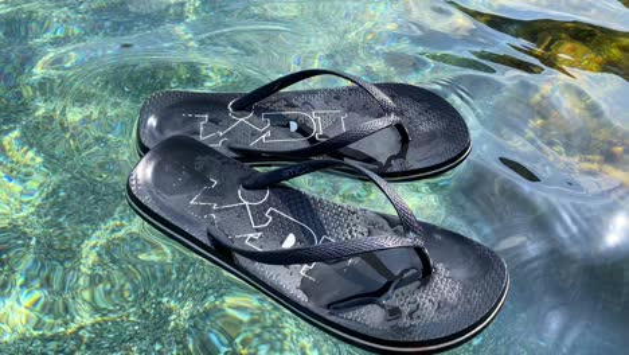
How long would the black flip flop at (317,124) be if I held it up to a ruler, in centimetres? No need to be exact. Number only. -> 26
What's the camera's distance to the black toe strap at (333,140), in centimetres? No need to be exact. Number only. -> 75
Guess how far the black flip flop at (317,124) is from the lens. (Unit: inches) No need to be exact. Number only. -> 32
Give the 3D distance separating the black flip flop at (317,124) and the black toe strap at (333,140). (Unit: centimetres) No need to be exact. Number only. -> 7
